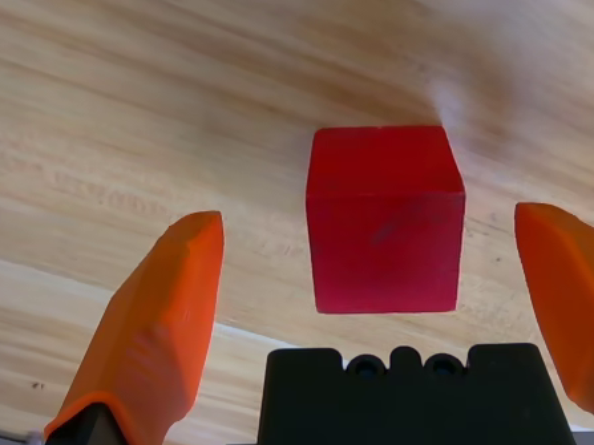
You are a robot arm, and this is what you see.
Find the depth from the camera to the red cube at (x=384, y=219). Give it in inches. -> 5.1 inches.
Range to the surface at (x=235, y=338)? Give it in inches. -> 8.6 inches.
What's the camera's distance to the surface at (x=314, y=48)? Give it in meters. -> 0.148 meters.
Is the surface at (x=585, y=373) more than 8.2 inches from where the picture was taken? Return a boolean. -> False
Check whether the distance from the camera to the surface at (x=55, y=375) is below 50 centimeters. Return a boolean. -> True
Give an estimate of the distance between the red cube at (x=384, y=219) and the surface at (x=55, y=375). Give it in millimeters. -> 182 millimeters.
